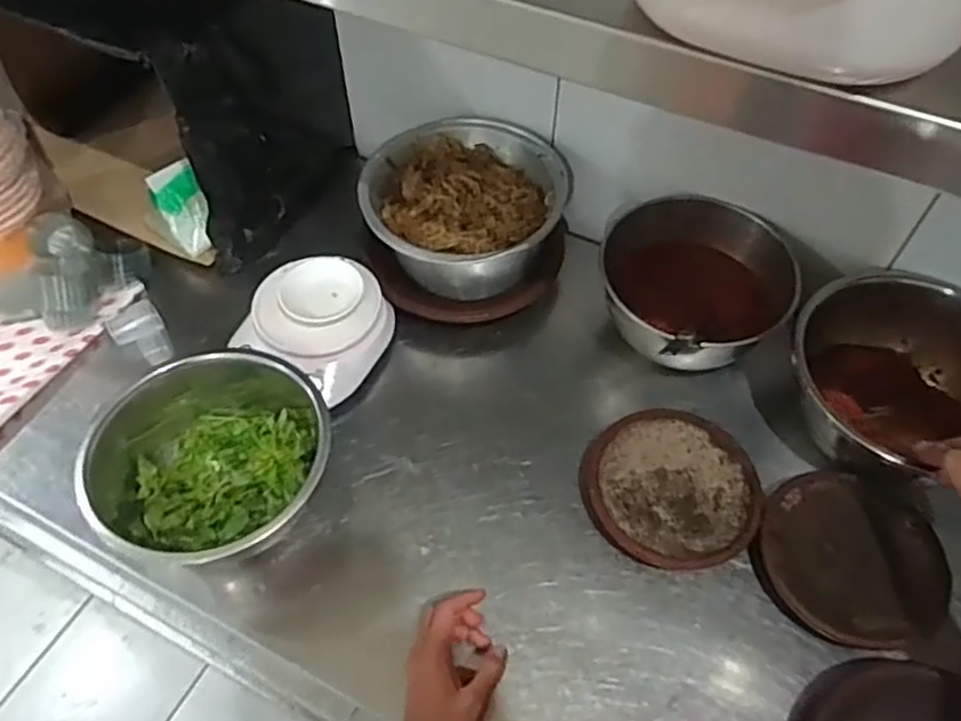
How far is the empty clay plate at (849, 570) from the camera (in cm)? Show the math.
Edge pixels: (751, 559), (947, 559)
Actual span ≈ 18.4 cm
Span in pixels = 947 − 751 = 196 px
Focal length ≈ 720 px
Distance from the camera = focal length × actual span ÷ span in pixels = 720 × 18.4 ÷ 196 = 67.6 cm
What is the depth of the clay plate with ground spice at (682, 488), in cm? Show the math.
Edge pixels: (579, 488), (762, 490)
Actual span ≈ 18.4 cm
Span in pixels = √((762 − 579)² + (490 − 488)²) = 183 px
Distance from the camera = focal length × actual span ÷ span in pixels = 720 × 18.4 ÷ 183 = 72.4 cm
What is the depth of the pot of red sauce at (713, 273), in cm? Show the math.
Edge pixels: (604, 283), (801, 283)
Actual span ≈ 22.0 cm
Span in pixels = 801 − 604 = 197 px
Distance from the camera = focal length × actual span ÷ span in pixels = 720 × 22.0 ÷ 197 = 80.4 cm
